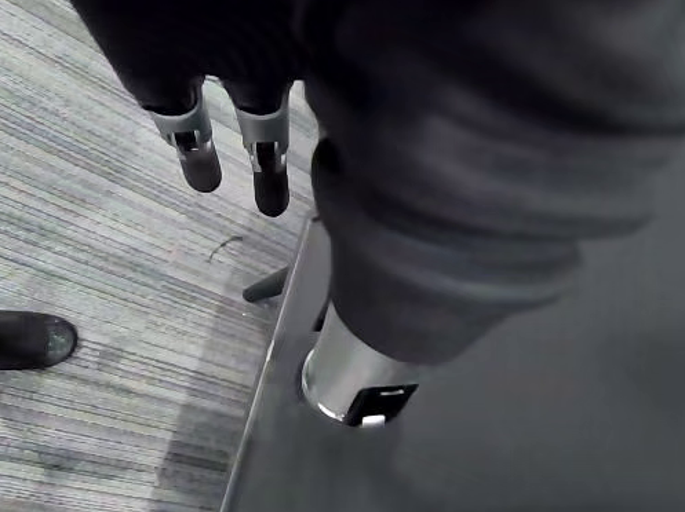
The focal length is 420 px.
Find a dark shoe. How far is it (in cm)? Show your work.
Location: (26, 339)
Edges: (28, 311), (28, 369)
Size in the image = 369 - 311 = 58 px
Actual size ≈ 6.5 cm
Distance = focal length × actual size / size in the image = 420 × 6.5 / 58 = 47.1 cm
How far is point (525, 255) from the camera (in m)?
0.068
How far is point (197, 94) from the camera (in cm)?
13.4
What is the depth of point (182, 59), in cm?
9.6
